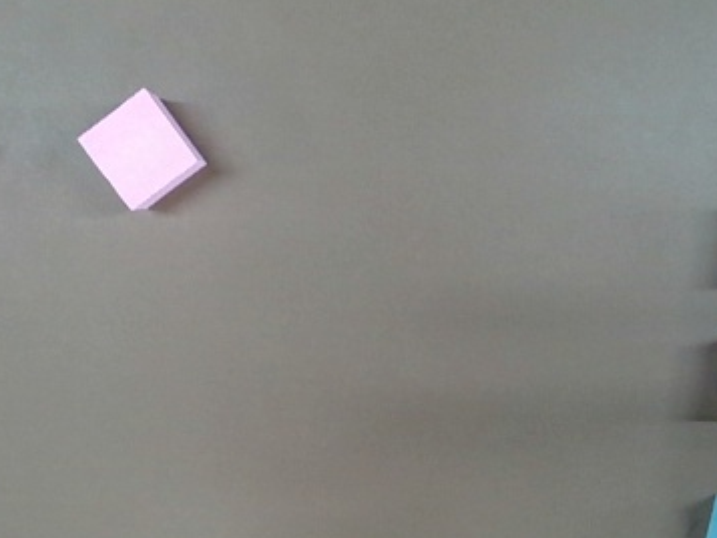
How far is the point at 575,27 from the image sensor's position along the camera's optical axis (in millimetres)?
620

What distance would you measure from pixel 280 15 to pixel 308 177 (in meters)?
0.124

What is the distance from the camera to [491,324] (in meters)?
0.636

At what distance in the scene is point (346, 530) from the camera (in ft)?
2.106

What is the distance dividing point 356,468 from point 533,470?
0.483 feet

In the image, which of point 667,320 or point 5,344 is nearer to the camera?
point 5,344

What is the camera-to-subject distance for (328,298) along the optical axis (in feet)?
2.045

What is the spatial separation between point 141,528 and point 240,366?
6.41 inches

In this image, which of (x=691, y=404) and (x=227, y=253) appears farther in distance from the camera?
(x=691, y=404)

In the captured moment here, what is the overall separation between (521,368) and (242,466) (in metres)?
0.243

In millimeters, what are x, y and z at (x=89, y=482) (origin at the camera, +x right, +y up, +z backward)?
(-223, -177, -621)

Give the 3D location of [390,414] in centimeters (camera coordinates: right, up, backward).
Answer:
(2.6, -12.0, -63.6)

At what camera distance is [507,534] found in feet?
2.144

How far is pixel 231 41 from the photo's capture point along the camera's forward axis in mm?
600

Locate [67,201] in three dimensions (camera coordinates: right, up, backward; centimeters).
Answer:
(-22.9, 5.3, -60.0)

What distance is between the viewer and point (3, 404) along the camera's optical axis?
0.610 metres

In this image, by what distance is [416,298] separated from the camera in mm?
629

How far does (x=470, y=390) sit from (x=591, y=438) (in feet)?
0.361

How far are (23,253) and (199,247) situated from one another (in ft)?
0.462

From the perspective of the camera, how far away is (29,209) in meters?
0.598
